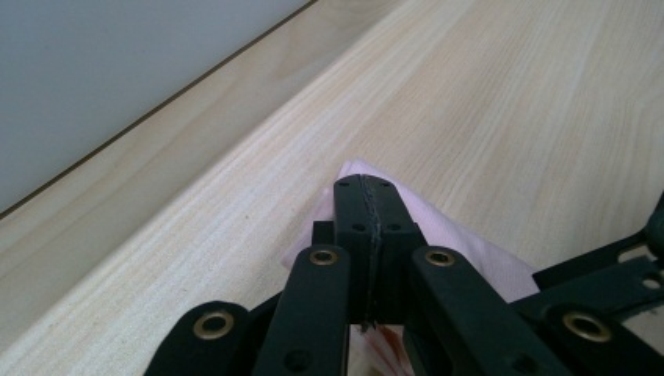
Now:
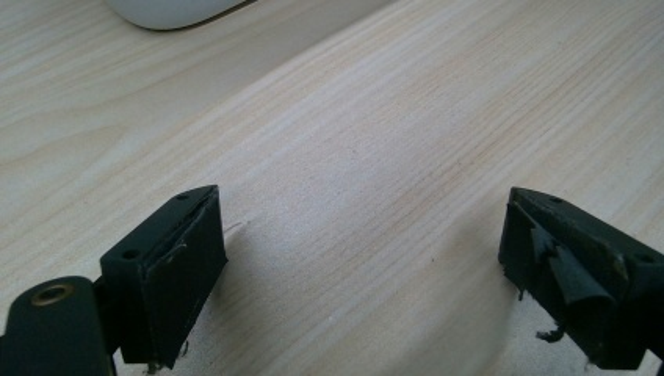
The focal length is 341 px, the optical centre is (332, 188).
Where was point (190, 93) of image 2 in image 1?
out of view
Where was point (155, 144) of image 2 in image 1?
out of view
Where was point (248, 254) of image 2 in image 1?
out of view
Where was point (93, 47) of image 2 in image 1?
out of view
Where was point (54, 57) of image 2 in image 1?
out of view
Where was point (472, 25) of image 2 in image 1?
[277, 206]
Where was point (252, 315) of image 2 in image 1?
out of view
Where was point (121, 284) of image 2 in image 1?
on the gripper
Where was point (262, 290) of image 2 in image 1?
out of view
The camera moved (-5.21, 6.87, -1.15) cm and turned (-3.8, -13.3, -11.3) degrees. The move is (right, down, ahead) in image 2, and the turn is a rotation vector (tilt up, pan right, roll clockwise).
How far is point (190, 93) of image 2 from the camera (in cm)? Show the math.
In image 1: out of view, so can't triangulate
Depth: about 13.2 cm
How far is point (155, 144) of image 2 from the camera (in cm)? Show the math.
In image 1: out of view, so can't triangulate
Depth: about 12.1 cm
